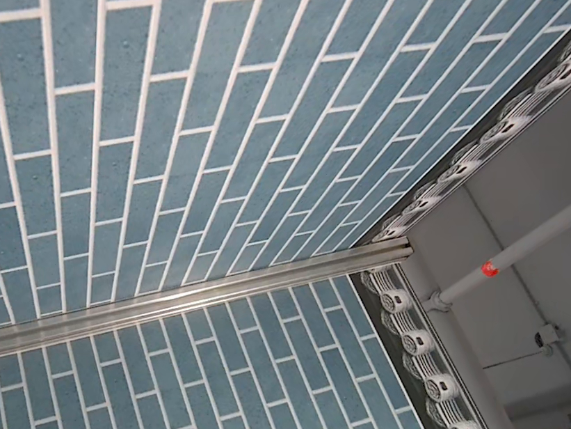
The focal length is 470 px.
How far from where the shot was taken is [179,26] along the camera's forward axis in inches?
15.41

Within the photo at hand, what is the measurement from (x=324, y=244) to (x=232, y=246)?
7.89 inches

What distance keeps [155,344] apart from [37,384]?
20.2 cm

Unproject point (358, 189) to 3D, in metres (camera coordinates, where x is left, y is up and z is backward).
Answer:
(-0.092, 0.024, -0.754)

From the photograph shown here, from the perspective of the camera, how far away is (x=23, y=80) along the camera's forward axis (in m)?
0.349

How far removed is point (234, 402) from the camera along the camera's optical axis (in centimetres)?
73.2

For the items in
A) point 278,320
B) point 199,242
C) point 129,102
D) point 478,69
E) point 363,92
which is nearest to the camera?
point 129,102

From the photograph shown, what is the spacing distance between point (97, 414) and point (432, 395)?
1.861ft

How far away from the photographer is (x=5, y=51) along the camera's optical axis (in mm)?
326

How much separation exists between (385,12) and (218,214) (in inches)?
10.44

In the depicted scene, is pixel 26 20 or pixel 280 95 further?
pixel 280 95

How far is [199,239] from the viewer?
67.5cm

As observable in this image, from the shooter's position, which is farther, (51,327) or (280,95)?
(51,327)

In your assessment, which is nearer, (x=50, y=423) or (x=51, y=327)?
(x=50, y=423)

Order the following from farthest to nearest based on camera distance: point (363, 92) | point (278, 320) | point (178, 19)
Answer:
point (278, 320), point (363, 92), point (178, 19)

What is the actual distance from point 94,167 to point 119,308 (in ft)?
1.081

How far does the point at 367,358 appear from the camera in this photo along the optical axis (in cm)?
86.7

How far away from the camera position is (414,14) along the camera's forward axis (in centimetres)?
51.3

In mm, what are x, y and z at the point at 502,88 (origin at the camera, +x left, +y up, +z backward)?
(-224, 119, -689)

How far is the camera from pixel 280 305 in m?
0.860

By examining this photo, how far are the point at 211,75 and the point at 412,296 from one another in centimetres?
65.8

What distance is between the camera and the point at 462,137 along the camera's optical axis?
75.5 centimetres

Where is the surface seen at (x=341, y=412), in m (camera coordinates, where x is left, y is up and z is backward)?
(-0.092, -0.302, -0.792)
